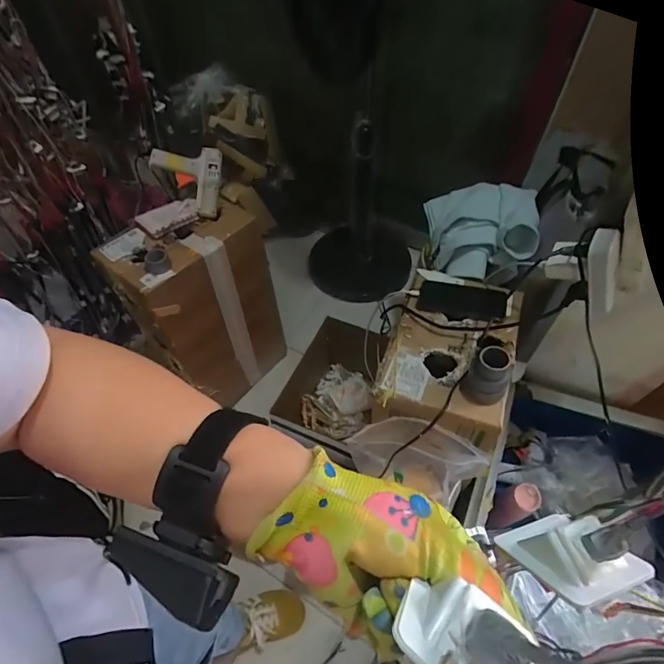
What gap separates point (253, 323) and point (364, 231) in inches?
31.86

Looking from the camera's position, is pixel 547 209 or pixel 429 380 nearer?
pixel 429 380

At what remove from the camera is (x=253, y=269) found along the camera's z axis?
41.03 inches

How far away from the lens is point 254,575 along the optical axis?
0.985 metres

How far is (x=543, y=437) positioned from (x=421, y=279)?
598 millimetres

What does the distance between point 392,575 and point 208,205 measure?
94.8cm

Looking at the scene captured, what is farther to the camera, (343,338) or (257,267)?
(343,338)

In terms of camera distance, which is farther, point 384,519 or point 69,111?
point 69,111

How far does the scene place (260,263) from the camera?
1.029m

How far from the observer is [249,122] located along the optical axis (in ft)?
5.338

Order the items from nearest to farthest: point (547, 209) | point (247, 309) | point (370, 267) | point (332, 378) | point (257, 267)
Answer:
point (547, 209) < point (257, 267) < point (247, 309) < point (332, 378) < point (370, 267)

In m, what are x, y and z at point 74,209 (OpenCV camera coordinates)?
(-0.661, -0.313, 1.040)

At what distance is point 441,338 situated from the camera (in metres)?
0.760

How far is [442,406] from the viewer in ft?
2.192

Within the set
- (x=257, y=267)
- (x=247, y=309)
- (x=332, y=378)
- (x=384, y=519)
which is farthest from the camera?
(x=332, y=378)

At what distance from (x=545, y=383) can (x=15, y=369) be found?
1043mm

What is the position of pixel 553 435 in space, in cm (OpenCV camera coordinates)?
(59.0, 27.6, 108.2)

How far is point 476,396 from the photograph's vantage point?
673mm

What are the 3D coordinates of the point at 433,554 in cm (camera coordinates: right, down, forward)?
(4.9, 10.7, 19.5)

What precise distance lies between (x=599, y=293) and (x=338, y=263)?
139.3cm

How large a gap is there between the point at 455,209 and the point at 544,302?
33.4cm

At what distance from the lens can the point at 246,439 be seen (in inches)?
8.88

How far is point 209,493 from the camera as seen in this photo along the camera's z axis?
0.689ft
